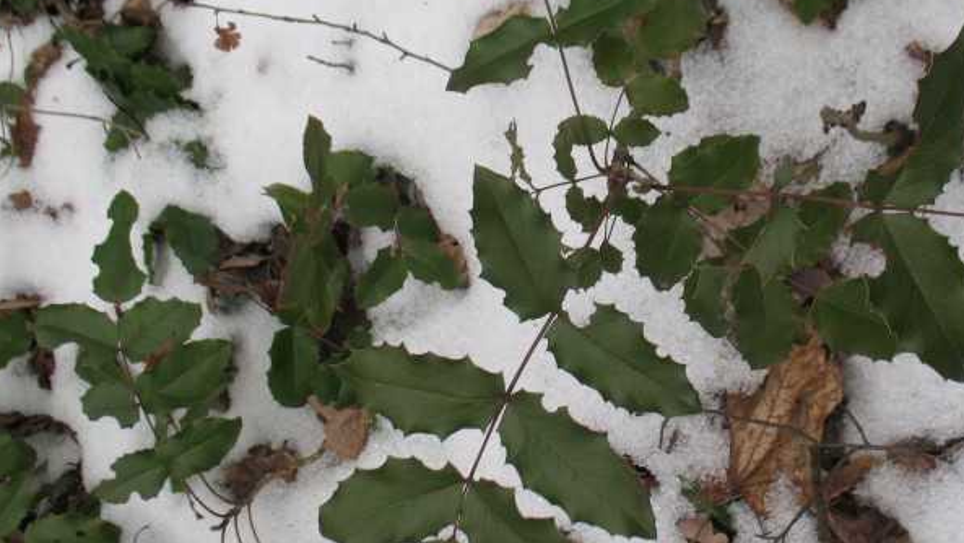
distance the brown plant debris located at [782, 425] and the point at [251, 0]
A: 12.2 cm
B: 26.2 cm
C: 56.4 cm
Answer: B
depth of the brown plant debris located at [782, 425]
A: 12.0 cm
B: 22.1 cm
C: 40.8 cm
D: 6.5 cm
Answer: C
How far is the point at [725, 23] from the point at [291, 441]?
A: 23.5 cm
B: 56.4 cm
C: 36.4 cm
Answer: A
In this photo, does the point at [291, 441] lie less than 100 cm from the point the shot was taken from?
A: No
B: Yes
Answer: B
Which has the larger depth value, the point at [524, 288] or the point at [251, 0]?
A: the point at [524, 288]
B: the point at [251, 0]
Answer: B
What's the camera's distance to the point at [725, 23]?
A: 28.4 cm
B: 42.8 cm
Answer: B
